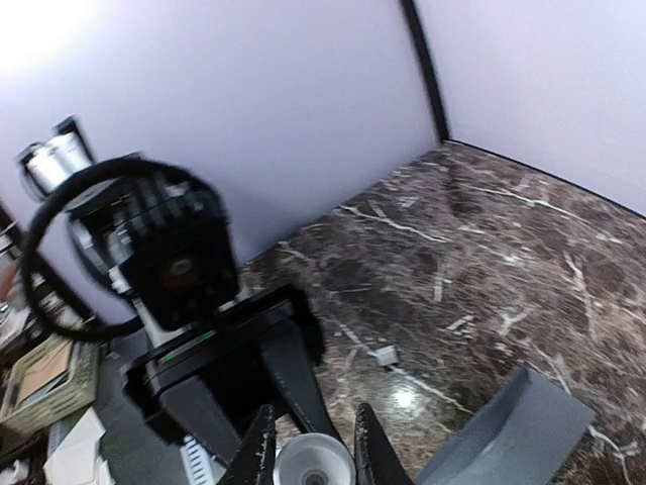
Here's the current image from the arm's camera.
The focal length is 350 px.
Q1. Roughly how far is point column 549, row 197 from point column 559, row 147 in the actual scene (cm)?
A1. about 11.5 centimetres

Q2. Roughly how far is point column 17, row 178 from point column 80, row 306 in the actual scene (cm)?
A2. about 31.6 centimetres

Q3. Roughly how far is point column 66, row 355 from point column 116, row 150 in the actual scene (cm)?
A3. about 46.5 centimetres

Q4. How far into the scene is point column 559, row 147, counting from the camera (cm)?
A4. about 55.6 centimetres

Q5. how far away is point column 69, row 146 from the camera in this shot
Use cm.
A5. about 31.9 centimetres

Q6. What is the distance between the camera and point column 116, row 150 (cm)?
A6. about 57.4 centimetres

